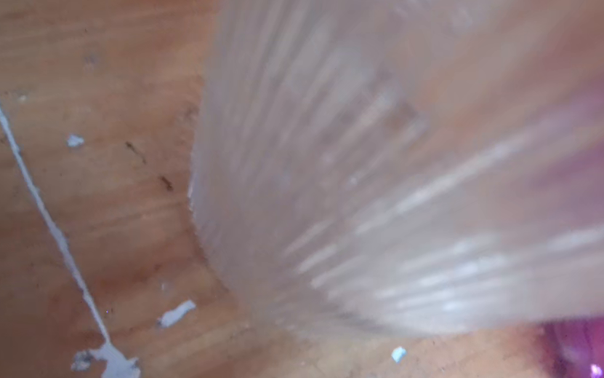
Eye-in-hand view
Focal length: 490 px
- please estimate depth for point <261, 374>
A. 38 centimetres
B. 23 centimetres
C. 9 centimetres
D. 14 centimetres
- D
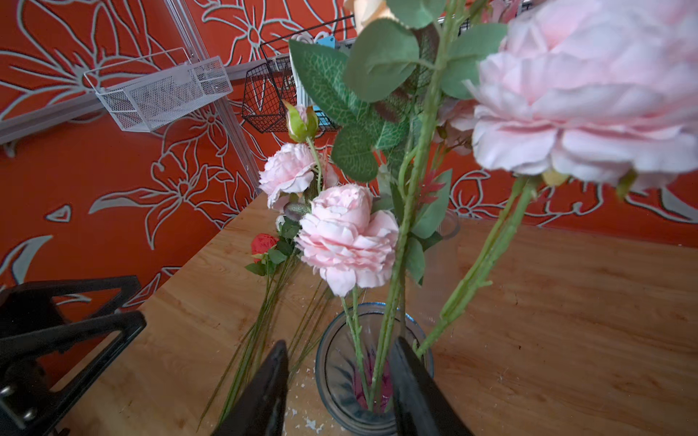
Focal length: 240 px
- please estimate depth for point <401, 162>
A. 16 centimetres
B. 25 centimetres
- A
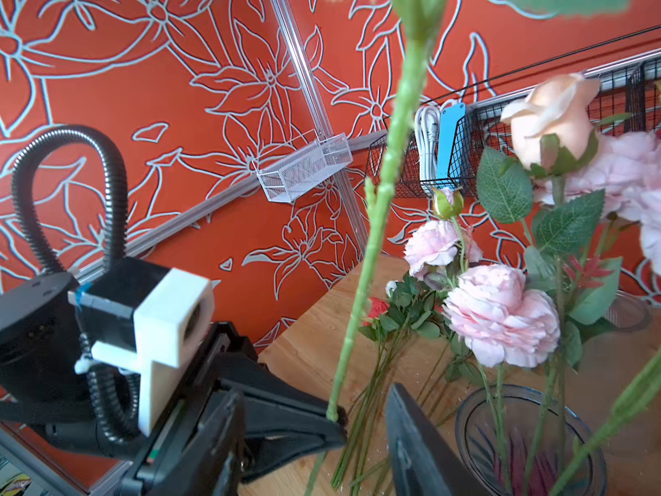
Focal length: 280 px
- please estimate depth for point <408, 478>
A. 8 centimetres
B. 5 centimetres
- A
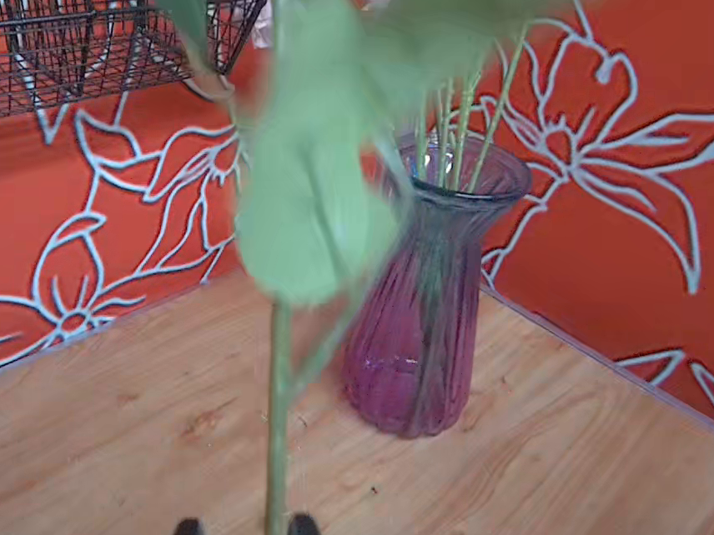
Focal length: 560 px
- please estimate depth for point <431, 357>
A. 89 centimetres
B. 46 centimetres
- B
